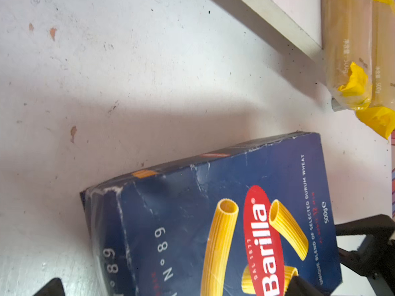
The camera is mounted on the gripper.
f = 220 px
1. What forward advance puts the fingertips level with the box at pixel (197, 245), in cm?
3.1
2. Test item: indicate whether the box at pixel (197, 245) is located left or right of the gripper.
right
